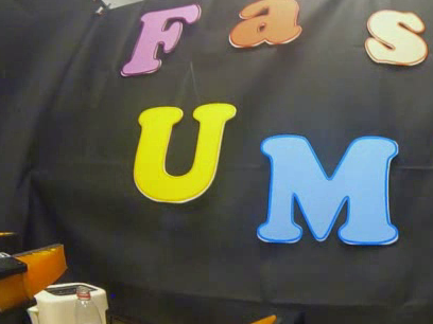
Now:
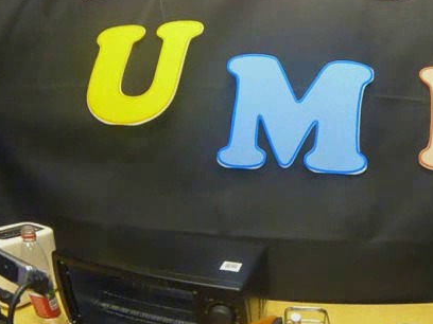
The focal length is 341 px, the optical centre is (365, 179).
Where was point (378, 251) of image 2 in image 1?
[414, 314]
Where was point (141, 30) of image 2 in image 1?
[178, 112]
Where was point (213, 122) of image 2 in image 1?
[252, 200]
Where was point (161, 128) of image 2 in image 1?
[205, 206]
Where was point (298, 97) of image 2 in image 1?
[329, 175]
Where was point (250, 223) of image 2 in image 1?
[291, 291]
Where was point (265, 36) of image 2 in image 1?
[293, 116]
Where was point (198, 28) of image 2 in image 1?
[231, 110]
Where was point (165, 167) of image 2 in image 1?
[210, 240]
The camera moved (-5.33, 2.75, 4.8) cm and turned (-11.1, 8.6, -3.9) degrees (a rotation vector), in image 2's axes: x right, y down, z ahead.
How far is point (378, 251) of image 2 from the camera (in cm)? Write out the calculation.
Match in image 1: (414, 314)
Lens distortion: too large to triangulate
Depth by eye ~ 79.6 cm
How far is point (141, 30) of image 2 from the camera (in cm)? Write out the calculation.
Match in image 1: (178, 112)
Lens distortion: too large to triangulate
Depth by eye ~ 69.6 cm
